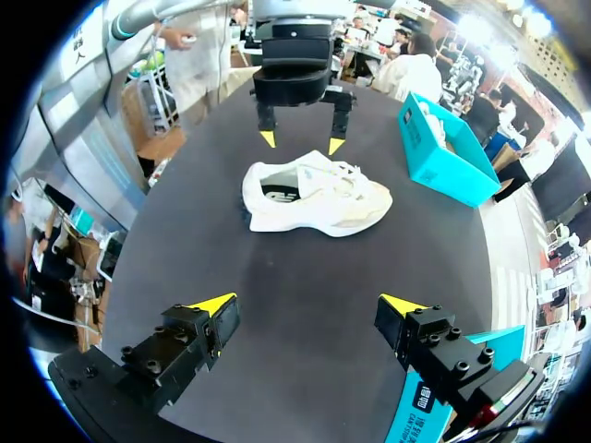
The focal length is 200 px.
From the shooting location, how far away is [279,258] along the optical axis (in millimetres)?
336

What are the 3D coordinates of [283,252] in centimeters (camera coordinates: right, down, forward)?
(-4.4, 4.5, 34.3)

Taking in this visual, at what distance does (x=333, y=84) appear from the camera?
699mm

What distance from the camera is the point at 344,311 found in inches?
12.23

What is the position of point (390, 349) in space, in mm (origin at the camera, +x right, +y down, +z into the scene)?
(151, 227, 285)

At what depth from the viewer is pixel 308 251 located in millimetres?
350

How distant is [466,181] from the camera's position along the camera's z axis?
405 mm

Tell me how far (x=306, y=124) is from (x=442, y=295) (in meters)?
0.580

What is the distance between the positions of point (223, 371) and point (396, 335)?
30.4 cm

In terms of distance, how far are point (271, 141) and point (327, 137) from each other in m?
0.271

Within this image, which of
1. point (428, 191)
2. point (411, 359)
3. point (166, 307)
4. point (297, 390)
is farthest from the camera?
point (428, 191)

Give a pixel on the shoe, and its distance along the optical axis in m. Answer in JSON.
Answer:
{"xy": [319, 199], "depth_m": 0.283}

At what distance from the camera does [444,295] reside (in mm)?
343

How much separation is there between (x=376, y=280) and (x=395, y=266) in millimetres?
55

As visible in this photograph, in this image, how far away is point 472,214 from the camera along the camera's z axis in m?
0.472

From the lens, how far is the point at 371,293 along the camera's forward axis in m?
0.330

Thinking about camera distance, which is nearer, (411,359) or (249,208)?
(411,359)

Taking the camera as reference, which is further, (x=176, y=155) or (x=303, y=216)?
(x=176, y=155)
